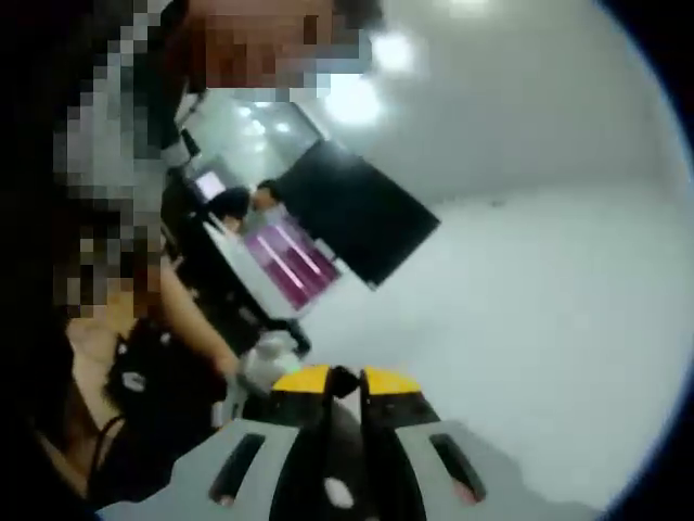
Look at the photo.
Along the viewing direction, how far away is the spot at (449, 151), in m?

1.611 metres

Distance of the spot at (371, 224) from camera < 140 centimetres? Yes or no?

yes

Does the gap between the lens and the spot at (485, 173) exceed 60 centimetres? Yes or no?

yes

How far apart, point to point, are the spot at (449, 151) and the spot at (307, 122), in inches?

71.5 inches

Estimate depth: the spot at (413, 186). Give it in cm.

212.0 centimetres

